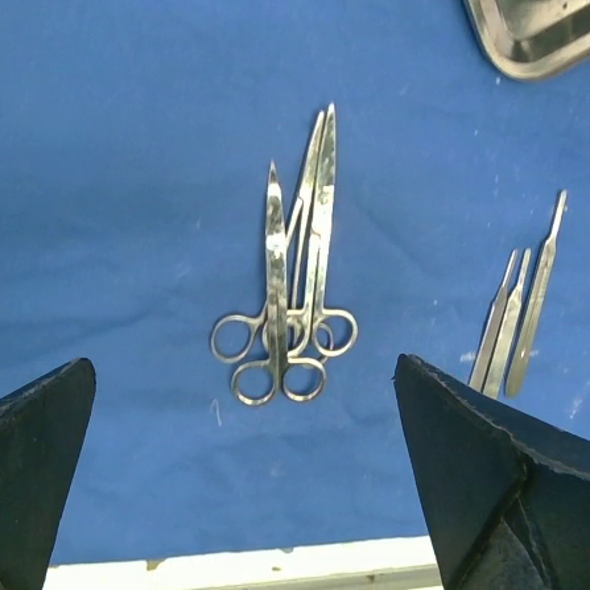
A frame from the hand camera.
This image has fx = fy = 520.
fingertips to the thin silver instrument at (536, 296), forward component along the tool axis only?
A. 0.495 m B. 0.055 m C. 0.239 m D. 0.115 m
D

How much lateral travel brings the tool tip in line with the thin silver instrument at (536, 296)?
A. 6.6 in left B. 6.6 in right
B

